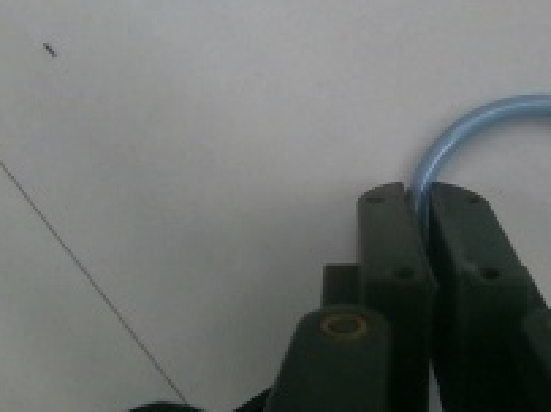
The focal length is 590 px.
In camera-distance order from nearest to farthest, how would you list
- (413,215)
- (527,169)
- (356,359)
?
(356,359) < (413,215) < (527,169)

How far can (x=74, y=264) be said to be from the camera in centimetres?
11.9

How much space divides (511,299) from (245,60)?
0.072 meters

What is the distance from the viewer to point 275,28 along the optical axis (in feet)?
0.384

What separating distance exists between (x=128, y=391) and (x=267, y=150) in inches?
2.05

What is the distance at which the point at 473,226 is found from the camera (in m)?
0.080

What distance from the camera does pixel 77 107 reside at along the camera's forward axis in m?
0.122

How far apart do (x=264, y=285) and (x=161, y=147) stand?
0.033 metres

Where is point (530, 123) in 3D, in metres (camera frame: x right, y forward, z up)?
(0.049, 0.107, 0.016)

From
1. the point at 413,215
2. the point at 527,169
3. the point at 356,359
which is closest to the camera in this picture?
the point at 356,359

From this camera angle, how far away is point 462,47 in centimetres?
11.1

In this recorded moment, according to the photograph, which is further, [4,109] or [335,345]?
[4,109]

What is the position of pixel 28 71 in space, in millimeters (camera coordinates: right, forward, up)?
(-48, 124, 27)

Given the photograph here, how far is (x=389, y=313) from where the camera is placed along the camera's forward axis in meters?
0.071

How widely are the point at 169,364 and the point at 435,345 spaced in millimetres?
56

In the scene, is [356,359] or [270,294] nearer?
[356,359]

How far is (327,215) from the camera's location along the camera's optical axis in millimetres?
112

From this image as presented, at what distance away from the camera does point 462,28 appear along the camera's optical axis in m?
0.111

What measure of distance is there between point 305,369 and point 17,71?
94mm

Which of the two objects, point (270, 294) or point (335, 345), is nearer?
point (335, 345)

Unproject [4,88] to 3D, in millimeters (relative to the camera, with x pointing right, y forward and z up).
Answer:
(-53, 125, 23)

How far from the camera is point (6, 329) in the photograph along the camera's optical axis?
12.0cm

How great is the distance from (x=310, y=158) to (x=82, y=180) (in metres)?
0.044
